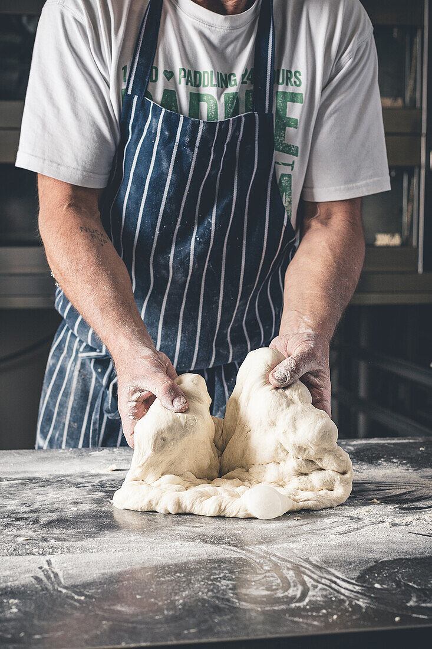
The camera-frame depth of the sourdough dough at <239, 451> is 1503 millimeters.
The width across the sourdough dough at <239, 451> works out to 310 millimeters.
